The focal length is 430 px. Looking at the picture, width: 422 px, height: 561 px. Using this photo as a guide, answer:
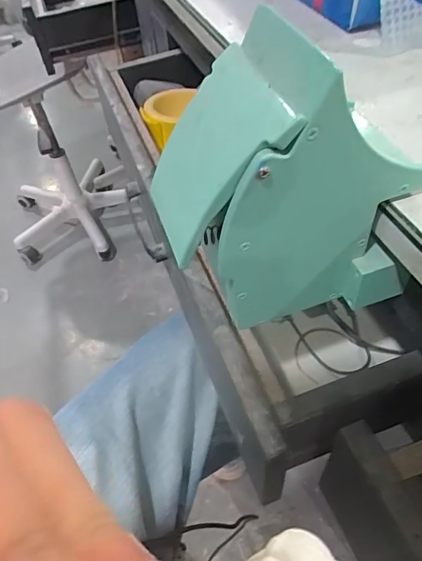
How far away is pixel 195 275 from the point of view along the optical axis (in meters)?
0.334

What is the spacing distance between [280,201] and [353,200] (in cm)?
4.1

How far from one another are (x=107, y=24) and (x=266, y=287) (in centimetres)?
78.7

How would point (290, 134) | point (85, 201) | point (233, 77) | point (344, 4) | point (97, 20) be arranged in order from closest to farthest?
point (290, 134) → point (233, 77) → point (344, 4) → point (97, 20) → point (85, 201)

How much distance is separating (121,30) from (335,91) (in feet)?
2.648

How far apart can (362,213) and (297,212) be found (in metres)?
0.040

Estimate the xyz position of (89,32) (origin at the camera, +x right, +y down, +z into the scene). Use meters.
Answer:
(-0.232, -0.474, 0.832)

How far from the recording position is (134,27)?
0.822 metres

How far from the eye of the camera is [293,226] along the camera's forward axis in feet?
0.688

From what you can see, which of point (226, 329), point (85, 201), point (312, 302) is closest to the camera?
point (312, 302)

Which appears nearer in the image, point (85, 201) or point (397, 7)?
point (397, 7)

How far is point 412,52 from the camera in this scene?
32.4 centimetres

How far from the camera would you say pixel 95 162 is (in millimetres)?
1563

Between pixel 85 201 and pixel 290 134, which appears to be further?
pixel 85 201

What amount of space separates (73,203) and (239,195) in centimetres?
135.5

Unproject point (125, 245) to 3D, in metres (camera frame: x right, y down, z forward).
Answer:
(-0.286, -0.118, 1.454)

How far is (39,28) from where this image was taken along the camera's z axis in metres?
0.842

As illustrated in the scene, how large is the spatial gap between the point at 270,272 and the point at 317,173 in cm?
6.2

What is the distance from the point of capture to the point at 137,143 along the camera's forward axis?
0.459 meters

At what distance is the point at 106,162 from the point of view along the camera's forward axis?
1946 millimetres

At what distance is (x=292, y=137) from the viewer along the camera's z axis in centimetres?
17.1

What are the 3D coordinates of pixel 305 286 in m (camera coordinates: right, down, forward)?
(0.055, 0.003, 0.252)
